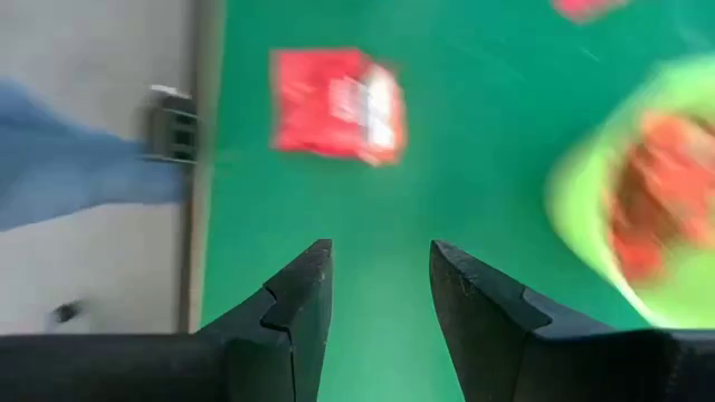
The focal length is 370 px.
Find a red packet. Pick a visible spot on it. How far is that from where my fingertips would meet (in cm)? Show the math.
Where the fingertips would meet: pixel (391, 261), depth: about 10.9 cm
Red packet: pixel (339, 93), depth: about 30.4 cm
Forward = object depth - fingertip depth = 30.4 - 10.9 = 19.5 cm
Right of the fingertips: about -2.4 cm
Down from the fingertips: about -10.7 cm
Total distance = sqrt(forward^2 + right^2 + down^2) = sqrt(19.5^2 + (-2.4)^2 + (-10.7)^2) = 22.4 cm
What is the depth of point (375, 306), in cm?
31.9
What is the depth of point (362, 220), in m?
0.319
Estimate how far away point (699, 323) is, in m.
0.199
